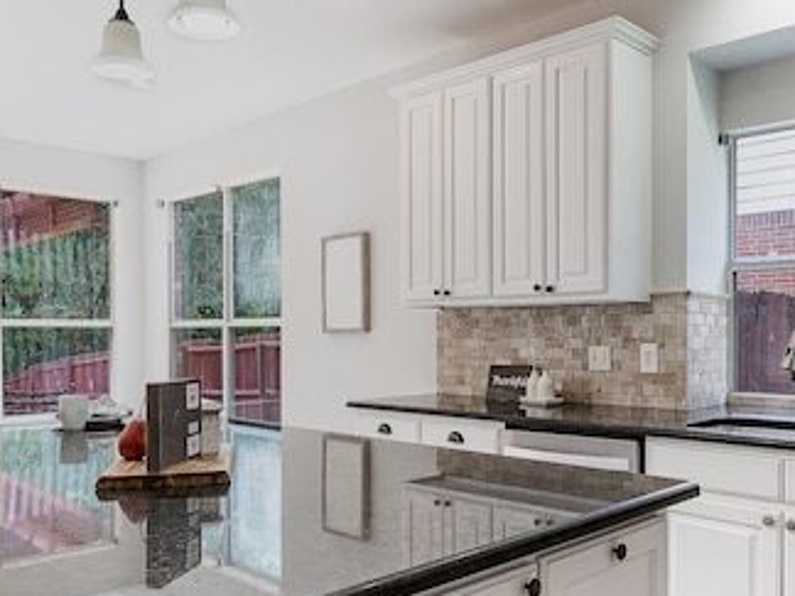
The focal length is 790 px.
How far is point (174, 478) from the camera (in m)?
1.59
